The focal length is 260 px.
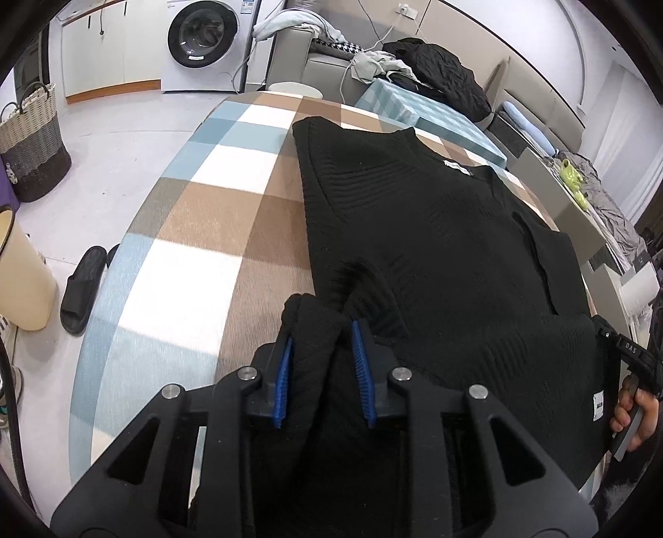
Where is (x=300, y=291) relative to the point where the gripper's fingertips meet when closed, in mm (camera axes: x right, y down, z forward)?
(-14, -16, 33)

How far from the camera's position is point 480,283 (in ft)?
0.617

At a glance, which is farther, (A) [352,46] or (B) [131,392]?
(A) [352,46]

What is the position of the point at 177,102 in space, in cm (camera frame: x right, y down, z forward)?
(-94.0, -103.8, 122.9)

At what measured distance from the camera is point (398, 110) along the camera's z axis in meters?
0.925

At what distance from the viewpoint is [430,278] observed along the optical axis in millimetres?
179

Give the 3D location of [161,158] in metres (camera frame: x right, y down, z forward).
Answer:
(-0.709, -0.455, 0.903)

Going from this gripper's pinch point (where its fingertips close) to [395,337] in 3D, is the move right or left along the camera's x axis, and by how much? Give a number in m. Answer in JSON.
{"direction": "right", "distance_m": 0.044}

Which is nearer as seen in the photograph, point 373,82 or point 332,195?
point 332,195

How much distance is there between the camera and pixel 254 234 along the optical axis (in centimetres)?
18.1

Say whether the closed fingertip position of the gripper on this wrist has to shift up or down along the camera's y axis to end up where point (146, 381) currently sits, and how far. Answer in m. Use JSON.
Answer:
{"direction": "down", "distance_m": 0.031}

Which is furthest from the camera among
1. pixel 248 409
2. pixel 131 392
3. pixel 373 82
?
pixel 373 82

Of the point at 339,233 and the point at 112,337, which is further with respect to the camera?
the point at 339,233

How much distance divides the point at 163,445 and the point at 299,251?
0.152 meters

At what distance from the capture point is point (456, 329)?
0.154m

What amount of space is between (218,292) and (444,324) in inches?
5.84

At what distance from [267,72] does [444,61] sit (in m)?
1.208

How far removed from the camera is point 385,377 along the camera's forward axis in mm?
78

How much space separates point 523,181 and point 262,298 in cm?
113.8

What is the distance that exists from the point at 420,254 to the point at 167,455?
7.81 inches

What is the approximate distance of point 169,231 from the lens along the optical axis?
0.163 meters

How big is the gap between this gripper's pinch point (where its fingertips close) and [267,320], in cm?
3.6

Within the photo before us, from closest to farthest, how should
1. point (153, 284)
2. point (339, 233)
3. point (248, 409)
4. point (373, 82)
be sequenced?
point (248, 409)
point (153, 284)
point (339, 233)
point (373, 82)

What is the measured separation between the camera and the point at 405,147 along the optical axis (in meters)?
0.304

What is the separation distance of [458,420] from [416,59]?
71.29 inches

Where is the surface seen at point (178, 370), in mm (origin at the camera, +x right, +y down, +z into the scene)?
(-78, 59, 115)

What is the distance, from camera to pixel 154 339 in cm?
12.0
